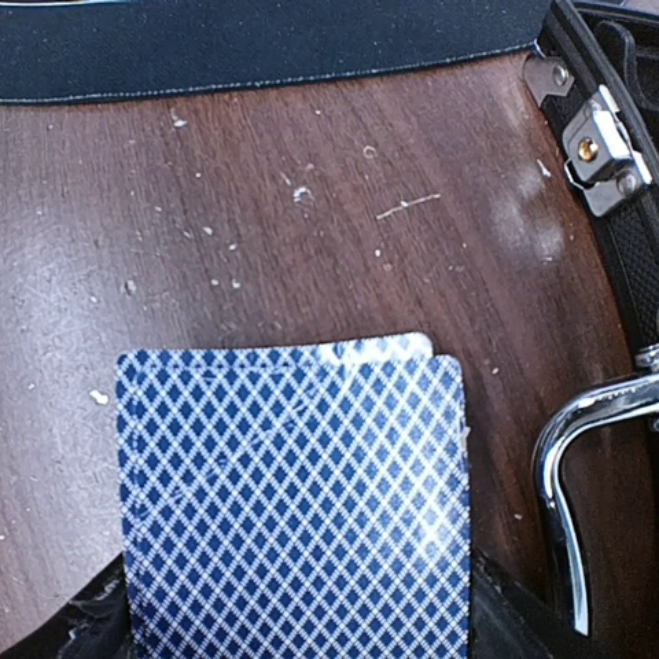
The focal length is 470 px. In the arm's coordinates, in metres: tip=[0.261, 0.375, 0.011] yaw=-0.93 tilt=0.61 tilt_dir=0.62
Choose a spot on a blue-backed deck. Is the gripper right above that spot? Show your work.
Blue-backed deck: pixel (295, 503)
Going straight down, the gripper lands at: (300, 576)
Offset right in the image ~ -0.001 m
Offset up in the image ~ 0.021 m
Image right, in the arm's axes = (cos(yaw), sin(yaw)) = (cos(-0.93), sin(-0.93)) = (0.598, -0.802)
Image up, in the arm's axes = (-sin(yaw), cos(yaw)) = (0.802, 0.598)
Move = offset right * image right + offset up * image up = -0.001 * (0.598, -0.802) + 0.021 * (0.802, 0.598) = (0.016, 0.013) m
Goal = tip + move = (0.261, 0.375) + (0.016, 0.013) = (0.277, 0.388) m
Length of the move = sqrt(0.016**2 + 0.013**2) = 0.021 m
Lined up (within 0.02 m)? 0.021 >= 0.02, so no
